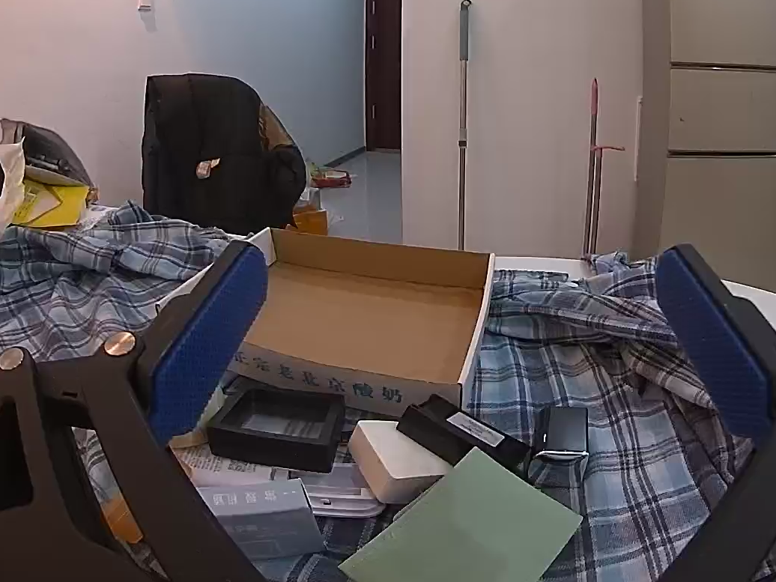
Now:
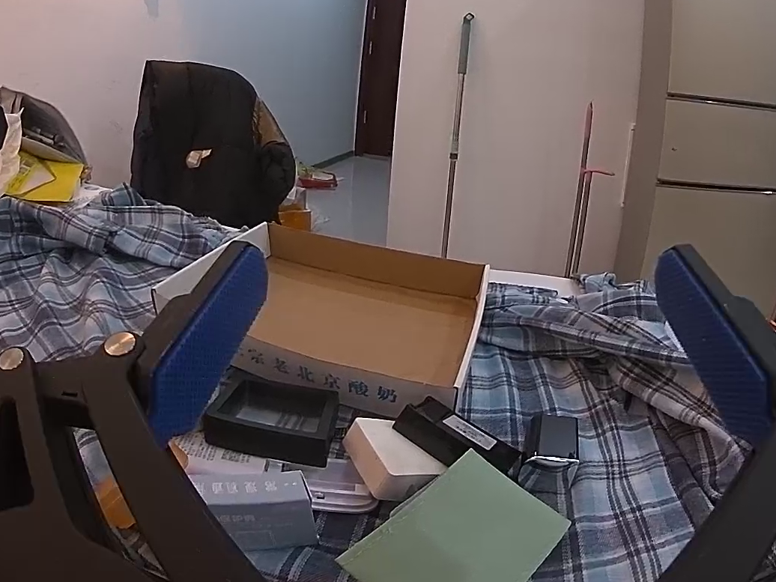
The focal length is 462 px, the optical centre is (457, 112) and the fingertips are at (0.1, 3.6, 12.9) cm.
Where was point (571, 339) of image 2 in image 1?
[580, 325]
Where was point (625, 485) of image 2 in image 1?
[640, 475]
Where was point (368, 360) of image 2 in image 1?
[372, 361]
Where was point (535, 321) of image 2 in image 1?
[543, 308]
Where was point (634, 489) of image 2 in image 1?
[650, 479]
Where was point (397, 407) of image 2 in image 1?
[401, 408]
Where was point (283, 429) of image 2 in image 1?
[288, 437]
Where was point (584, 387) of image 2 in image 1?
[597, 374]
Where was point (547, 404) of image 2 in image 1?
[559, 393]
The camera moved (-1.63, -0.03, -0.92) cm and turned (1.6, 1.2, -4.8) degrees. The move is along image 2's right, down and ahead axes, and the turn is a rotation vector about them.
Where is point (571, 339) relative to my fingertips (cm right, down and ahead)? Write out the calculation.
Same point in image 1: (580, 325)
Lens distortion: too large to triangulate
Depth ≈ 31.5 cm
Right of the camera ≈ 8.7 cm
Down from the camera ≈ 17.4 cm
From the fingertips = (right, down, depth) - fingertips = (8.7, 17.4, 31.5) - (0.1, 3.6, 12.9) = (8.6, 13.8, 18.6) cm
Would closing now pinch that exact spot? no
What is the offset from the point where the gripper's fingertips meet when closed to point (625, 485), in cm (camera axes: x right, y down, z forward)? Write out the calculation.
Same point in image 1: (640, 475)
Lens distortion: too large to triangulate
Depth ≈ 19.0 cm
Right of the camera ≈ 9.8 cm
Down from the camera ≈ 21.9 cm
From the fingertips = (right, down, depth) - fingertips = (9.8, 21.9, 19.0) - (0.1, 3.6, 12.9) = (9.7, 18.3, 6.1) cm
Would closing now pinch that exact spot? no
